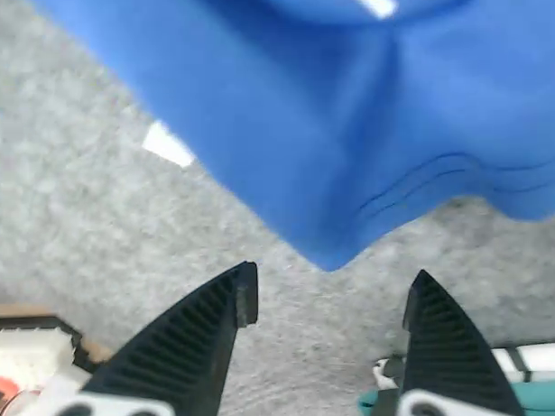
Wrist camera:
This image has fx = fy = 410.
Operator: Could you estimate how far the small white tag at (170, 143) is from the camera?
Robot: ~15 centimeters
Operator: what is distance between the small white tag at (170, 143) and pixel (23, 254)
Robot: ~12 centimeters
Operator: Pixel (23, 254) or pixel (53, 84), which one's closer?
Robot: pixel (53, 84)
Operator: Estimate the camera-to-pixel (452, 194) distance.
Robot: ~14 centimeters
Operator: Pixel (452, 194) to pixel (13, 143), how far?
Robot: ~17 centimeters
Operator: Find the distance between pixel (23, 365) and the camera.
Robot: ~24 centimeters
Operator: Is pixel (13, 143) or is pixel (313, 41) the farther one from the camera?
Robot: pixel (13, 143)
